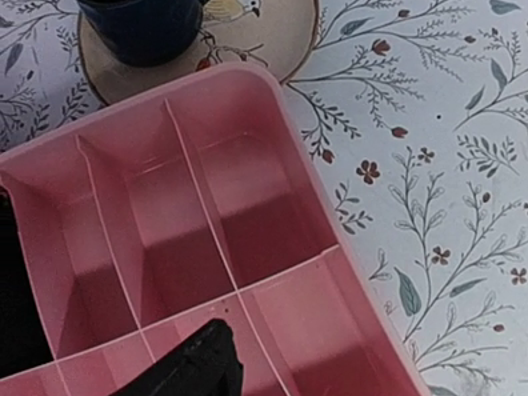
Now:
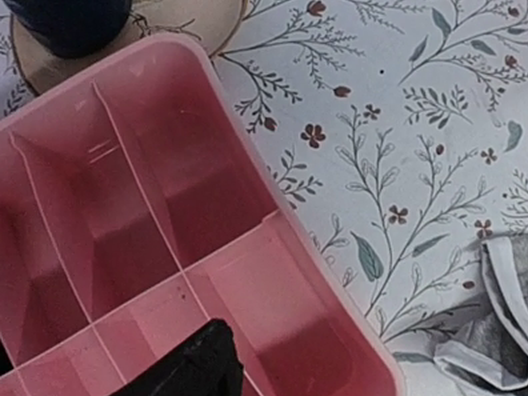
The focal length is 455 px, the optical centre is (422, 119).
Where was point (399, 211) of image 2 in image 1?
[442, 252]
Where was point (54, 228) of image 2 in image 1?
[110, 233]
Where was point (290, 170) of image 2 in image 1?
[342, 202]
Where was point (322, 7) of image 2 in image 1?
[386, 47]
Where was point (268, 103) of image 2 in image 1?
[328, 135]
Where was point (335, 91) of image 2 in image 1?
[392, 131]
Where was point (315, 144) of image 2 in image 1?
[369, 180]
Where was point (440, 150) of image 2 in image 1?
[487, 197]
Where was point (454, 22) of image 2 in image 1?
[510, 74]
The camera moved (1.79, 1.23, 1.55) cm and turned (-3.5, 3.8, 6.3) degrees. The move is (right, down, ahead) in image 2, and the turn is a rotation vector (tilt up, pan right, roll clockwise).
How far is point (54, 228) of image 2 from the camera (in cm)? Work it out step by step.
Same point in image 1: (110, 233)
Lens distortion: too large to triangulate
Depth: about 18.4 cm
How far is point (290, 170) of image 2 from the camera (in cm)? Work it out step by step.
Same point in image 1: (342, 202)
Lens distortion: too large to triangulate
Depth: about 29.4 cm
